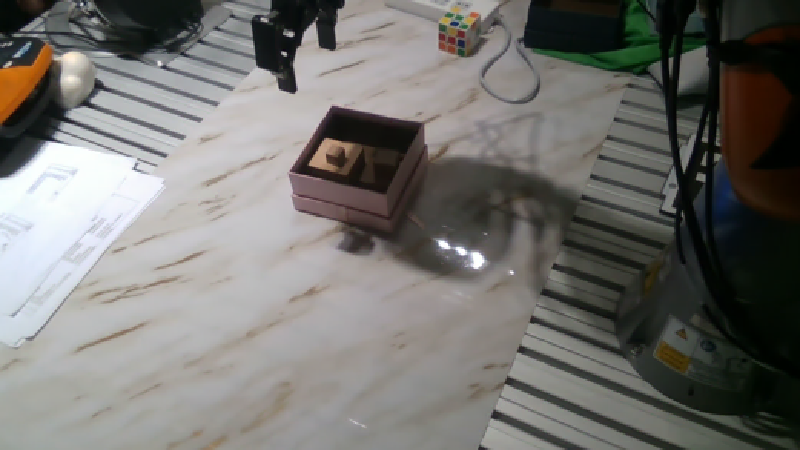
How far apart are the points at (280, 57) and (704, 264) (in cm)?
48.1
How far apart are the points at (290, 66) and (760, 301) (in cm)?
53.8
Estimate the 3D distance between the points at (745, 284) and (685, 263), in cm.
5.7
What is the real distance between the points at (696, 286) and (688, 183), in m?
0.11
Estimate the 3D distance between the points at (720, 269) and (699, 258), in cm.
2.2
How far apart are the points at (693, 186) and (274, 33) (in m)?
0.46
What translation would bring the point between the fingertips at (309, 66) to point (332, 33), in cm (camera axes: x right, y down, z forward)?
2.7, -4.2, 0.5
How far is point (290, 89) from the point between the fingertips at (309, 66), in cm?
5.3
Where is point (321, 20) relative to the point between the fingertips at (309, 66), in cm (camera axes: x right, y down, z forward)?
1.5, -5.5, 0.0
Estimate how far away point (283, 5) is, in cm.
74.2
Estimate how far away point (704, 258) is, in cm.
68.2
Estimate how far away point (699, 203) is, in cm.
69.9
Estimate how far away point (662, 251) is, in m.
0.73
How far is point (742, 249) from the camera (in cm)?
66.7
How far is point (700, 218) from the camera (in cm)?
69.3
